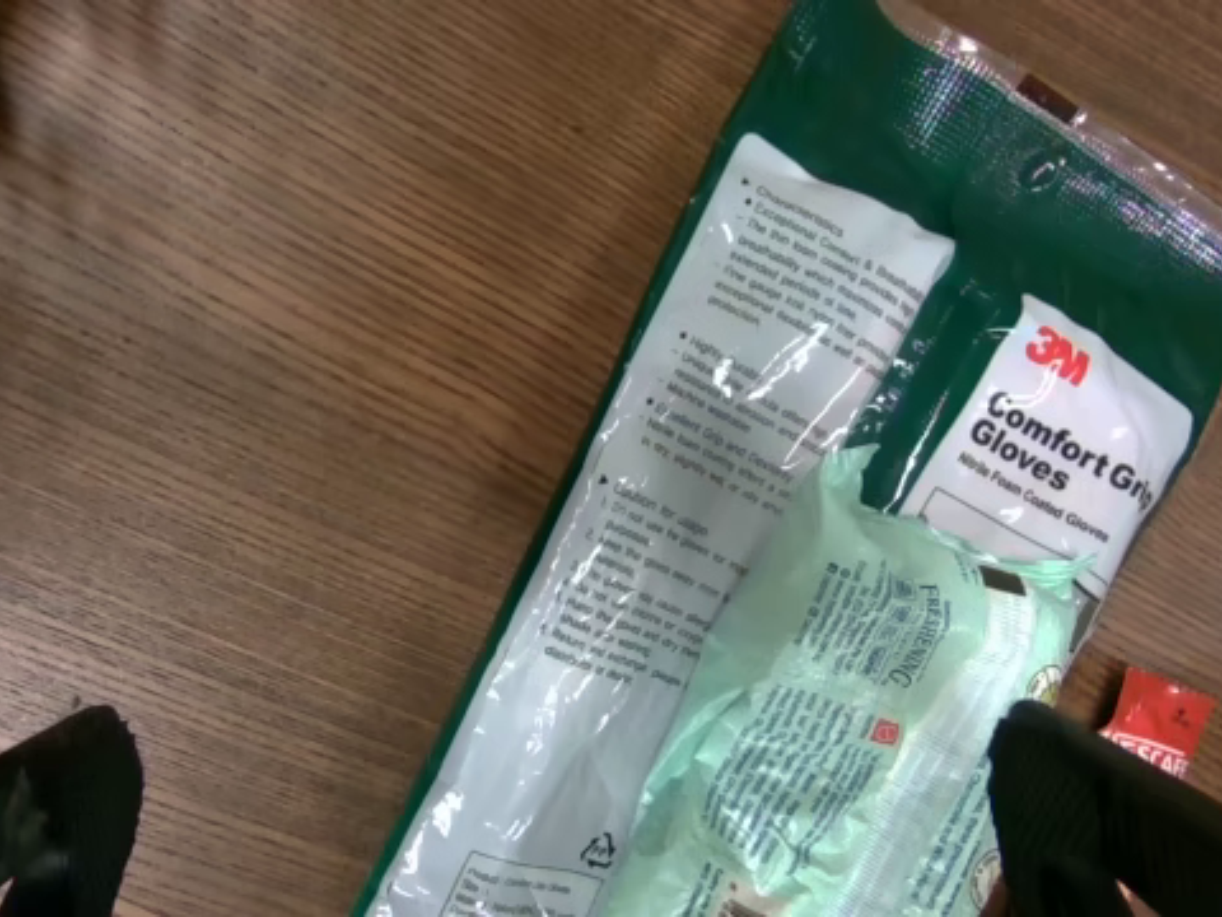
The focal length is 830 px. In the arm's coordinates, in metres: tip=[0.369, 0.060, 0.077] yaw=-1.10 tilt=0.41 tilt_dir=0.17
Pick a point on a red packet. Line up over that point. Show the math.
Red packet: pixel (1164, 711)
Where the gripper would land: (517, 592)
Gap right in the image ≈ 0.159 m
Gap up in the image ≈ -0.034 m
Image right, in the arm's axes = (cos(yaw), sin(yaw)) = (cos(-1.10), sin(-1.10)) = (0.454, -0.891)
Image up, in the arm's axes = (-sin(yaw), cos(yaw)) = (0.891, 0.454)
Move = gap right · image right + gap up · image up = 0.159 · (0.454, -0.891) + (-0.034) · (0.891, 0.454) = (0.042, -0.157) m
Goal = tip + move = (0.369, 0.060) + (0.042, -0.157) = (0.411, -0.097) m
Distance to move = √(0.042² + (-0.157)²) = 0.163 m
Lined up to begin with (within 0.02 m)? 0.163 ≥ 0.02, so no
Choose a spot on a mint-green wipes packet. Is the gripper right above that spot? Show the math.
Mint-green wipes packet: pixel (887, 635)
Where the gripper would land: (517, 592)
Gap right in the image ≈ 0.063 m
Gap up in the image ≈ -0.001 m
Image right, in the arm's axes = (cos(yaw), sin(yaw)) = (cos(-1.10), sin(-1.10)) = (0.454, -0.891)
Image up, in the arm's axes = (-sin(yaw), cos(yaw)) = (0.891, 0.454)
Move = gap right · image right + gap up · image up = 0.063 · (0.454, -0.891) + (-0.001) · (0.891, 0.454) = (0.028, -0.057) m
Goal = tip + move = (0.369, 0.060) + (0.028, -0.057) = (0.397, 0.003) m
Distance to move = √(0.028² + (-0.057)²) = 0.064 m
Lined up (within 0.02 m)? 0.064 ≥ 0.02, so no
